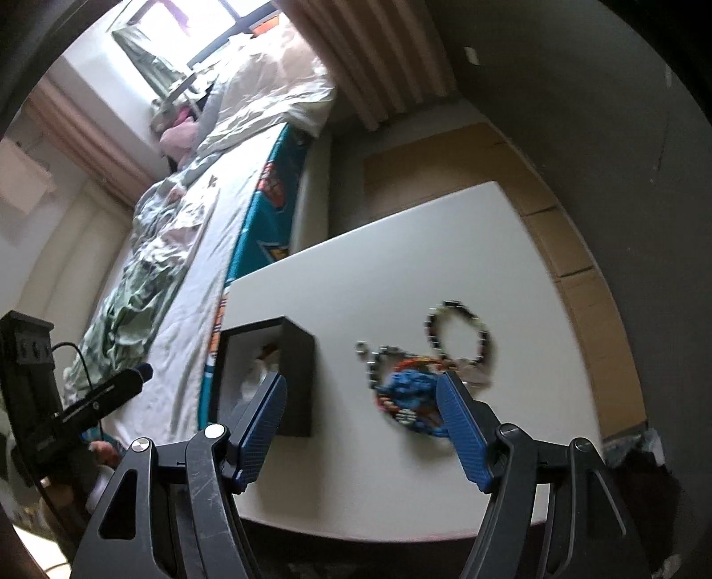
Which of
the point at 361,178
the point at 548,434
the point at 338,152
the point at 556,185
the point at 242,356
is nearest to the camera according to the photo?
the point at 548,434

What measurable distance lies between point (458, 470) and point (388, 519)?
0.07 meters

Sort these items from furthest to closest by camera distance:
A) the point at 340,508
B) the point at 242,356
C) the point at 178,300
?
the point at 178,300, the point at 242,356, the point at 340,508

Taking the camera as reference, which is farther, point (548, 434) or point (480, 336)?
point (480, 336)

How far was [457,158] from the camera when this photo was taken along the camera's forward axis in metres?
0.98

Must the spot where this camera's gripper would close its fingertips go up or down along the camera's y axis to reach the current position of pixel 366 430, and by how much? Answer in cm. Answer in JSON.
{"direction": "down", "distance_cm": 7.7}

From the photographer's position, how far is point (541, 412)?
0.17m

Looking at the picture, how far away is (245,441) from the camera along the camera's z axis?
70mm

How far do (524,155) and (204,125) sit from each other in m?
1.72

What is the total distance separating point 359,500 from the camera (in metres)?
0.20

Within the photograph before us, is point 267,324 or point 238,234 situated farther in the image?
point 238,234

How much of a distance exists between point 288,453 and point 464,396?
22.9cm

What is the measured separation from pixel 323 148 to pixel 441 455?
51.58 inches

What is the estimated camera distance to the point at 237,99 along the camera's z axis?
1.09 metres

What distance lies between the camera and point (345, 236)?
14.28 inches

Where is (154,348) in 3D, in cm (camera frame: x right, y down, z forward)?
(-45.5, 9.2, 48.0)

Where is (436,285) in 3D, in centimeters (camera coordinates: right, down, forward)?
(7.8, -2.1, 26.9)

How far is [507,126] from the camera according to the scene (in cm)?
83.9

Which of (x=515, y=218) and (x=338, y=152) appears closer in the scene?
(x=515, y=218)

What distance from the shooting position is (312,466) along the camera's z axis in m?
0.24

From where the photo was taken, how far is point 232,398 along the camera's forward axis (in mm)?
281

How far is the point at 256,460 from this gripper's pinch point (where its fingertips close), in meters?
0.07

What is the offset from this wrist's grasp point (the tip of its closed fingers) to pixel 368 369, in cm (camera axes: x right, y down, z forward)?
(0.8, 2.5, 13.2)

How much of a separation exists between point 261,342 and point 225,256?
0.28 metres

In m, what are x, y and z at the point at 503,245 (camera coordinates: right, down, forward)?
(0.149, -0.063, 0.251)

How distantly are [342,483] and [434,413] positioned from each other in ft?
0.35

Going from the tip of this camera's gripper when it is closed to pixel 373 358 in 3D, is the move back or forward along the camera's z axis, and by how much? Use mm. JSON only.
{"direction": "forward", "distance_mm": 132}
